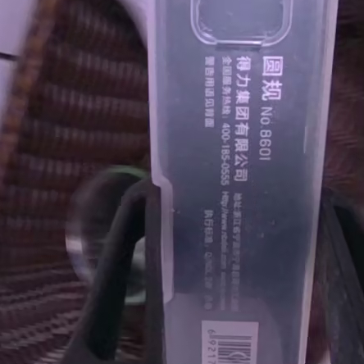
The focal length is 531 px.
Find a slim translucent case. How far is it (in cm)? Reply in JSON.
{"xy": [240, 188], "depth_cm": 14.5}
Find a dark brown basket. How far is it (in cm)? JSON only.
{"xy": [52, 162], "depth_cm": 30.1}
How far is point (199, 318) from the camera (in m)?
0.159
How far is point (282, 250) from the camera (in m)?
0.150
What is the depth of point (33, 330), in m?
0.336
